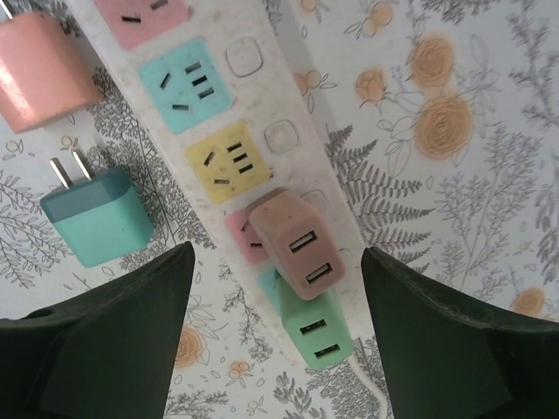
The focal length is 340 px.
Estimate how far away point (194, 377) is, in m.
0.259
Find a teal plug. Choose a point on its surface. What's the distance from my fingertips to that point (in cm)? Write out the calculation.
Where the fingertips would meet: pixel (277, 252), depth ≈ 14.9 cm
Teal plug: pixel (98, 214), depth ≈ 18.0 cm
Ahead = object depth - fingertip depth = 18.0 - 14.9 = 3.1 cm
Right of the fingertips ≈ -9.5 cm
Down from the fingertips ≈ -1.6 cm
Total distance = √(ahead² + right² + down²) = √(3.1² + (-9.5)² + (-1.6)²) = 10.1 cm
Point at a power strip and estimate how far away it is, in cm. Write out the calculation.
Pixel: (196, 65)
Edges: (182, 189), (307, 112)
Size in the image = √((307 - 182)² + (189 - 112)²) = 147 px
Real size ≈ 7.6 cm
Depth = focal length × real size / size in the image = 340 × 7.6 / 147 = 17.6 cm
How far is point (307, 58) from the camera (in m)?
0.195
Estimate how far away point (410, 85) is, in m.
0.208
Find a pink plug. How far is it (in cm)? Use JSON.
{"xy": [45, 78], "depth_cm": 15.6}
